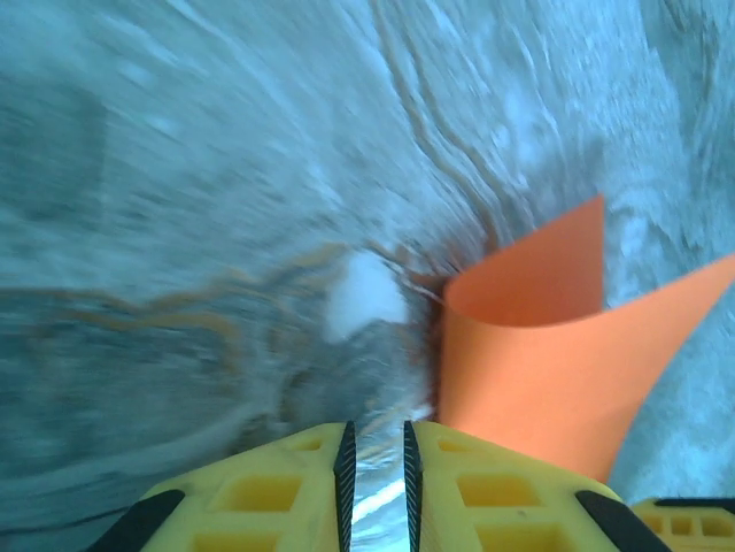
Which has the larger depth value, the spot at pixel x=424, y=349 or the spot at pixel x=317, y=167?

spot at pixel x=424, y=349

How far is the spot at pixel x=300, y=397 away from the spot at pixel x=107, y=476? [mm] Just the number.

33

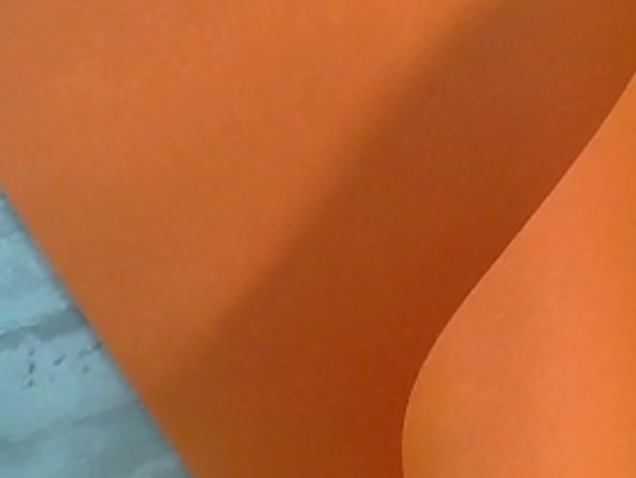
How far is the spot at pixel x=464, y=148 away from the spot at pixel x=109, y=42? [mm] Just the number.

49

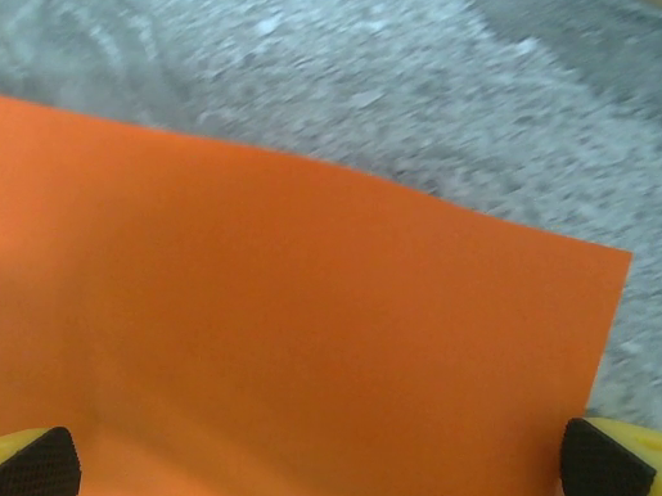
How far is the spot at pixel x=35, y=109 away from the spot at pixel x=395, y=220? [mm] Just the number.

75

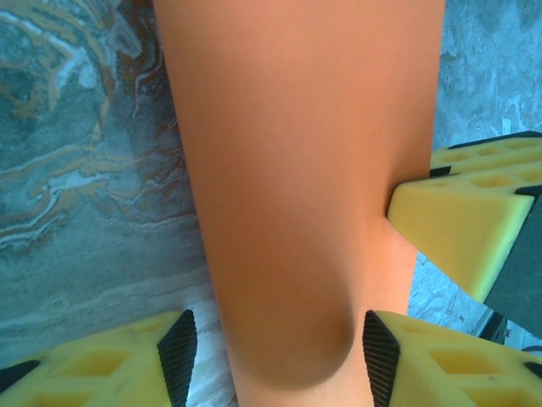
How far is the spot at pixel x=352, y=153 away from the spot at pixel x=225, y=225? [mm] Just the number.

40

